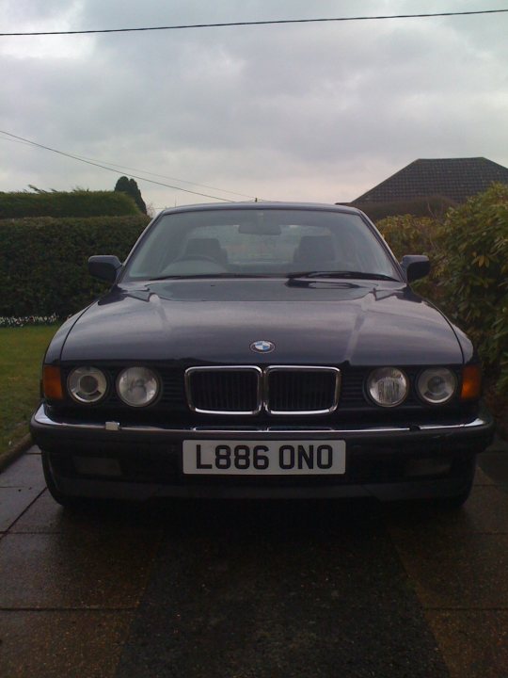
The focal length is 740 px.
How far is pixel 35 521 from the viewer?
336 centimetres

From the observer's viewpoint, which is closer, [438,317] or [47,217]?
[438,317]

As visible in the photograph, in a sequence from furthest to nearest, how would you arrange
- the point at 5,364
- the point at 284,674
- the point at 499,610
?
the point at 5,364, the point at 499,610, the point at 284,674

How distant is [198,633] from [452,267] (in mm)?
4154

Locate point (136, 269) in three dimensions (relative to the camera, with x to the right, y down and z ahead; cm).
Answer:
(-65, -39, 416)

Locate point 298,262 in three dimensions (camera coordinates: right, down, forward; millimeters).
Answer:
(246, -423, 4105)

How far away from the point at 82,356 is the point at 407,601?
1485 millimetres

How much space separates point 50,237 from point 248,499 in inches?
392

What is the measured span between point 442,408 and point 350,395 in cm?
37

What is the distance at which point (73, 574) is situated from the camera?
2805mm

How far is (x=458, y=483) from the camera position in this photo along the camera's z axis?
117 inches

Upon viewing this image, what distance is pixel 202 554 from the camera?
2982 mm

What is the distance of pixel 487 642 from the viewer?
228 cm

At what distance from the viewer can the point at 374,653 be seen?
222 centimetres

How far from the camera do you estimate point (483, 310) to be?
545 cm

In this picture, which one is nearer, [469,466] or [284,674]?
[284,674]

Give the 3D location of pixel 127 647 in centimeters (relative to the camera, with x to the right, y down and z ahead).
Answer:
(-38, 94, 227)

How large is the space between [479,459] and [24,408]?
3.21m

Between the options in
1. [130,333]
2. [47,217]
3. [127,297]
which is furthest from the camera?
[47,217]

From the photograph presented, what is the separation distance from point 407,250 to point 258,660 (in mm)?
7808

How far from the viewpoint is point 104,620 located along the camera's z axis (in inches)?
96.2

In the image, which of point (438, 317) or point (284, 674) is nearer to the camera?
point (284, 674)

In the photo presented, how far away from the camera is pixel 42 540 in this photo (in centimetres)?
313
